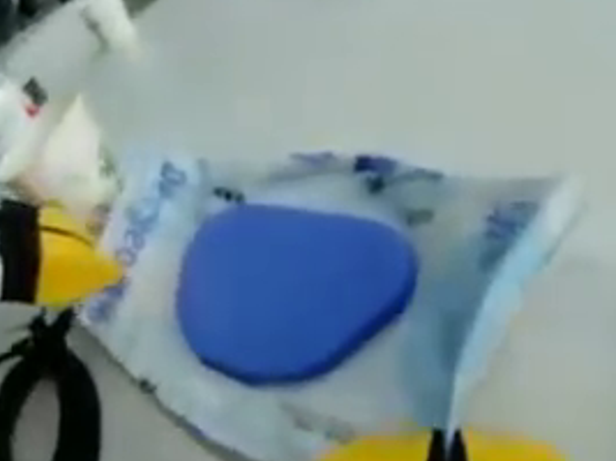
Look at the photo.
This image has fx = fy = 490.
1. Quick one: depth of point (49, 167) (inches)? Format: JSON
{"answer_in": 8.7}
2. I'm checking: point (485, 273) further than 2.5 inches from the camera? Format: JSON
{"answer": true}
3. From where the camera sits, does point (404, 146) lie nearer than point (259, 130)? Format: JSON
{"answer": true}
